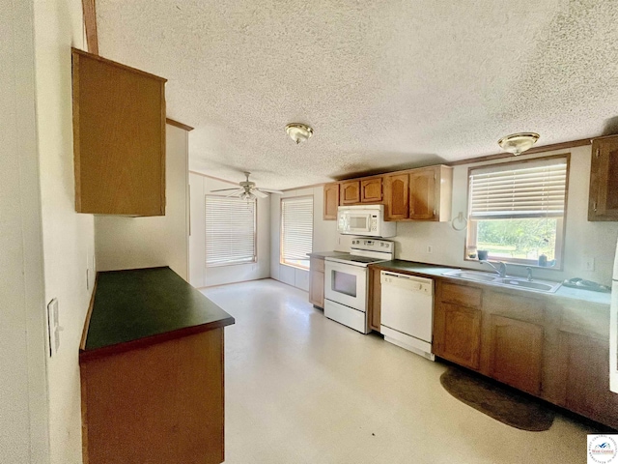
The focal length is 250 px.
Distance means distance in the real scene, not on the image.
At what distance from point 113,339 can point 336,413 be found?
5.60 feet

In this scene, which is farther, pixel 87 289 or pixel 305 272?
pixel 305 272

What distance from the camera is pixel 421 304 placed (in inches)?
109

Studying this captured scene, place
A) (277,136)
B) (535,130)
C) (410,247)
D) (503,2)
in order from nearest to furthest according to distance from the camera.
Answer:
(503,2)
(535,130)
(277,136)
(410,247)

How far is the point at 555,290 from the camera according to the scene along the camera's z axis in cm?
205

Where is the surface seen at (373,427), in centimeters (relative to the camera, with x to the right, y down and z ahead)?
(47, 144, 185)

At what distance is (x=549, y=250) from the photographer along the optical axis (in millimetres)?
2428

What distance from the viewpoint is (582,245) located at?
2.23 metres

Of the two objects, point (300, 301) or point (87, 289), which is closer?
point (87, 289)

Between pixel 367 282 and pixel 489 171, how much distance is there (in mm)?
1902

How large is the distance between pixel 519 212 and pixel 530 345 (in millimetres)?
1296

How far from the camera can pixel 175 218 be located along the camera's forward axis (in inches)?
110

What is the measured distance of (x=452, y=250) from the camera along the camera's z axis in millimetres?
3088

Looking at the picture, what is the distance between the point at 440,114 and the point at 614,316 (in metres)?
1.63

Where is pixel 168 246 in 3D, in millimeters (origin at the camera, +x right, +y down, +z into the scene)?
(-1550, 155, 2770)

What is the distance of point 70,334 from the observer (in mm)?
780

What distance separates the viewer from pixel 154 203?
1.07 m

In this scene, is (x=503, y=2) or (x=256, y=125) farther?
(x=256, y=125)

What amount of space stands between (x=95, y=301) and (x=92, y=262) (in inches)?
18.4

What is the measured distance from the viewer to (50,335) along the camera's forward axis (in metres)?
0.55

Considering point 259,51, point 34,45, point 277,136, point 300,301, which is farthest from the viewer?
point 300,301

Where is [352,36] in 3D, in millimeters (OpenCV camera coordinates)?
(236, -1050, 1348)

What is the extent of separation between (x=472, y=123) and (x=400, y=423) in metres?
2.43
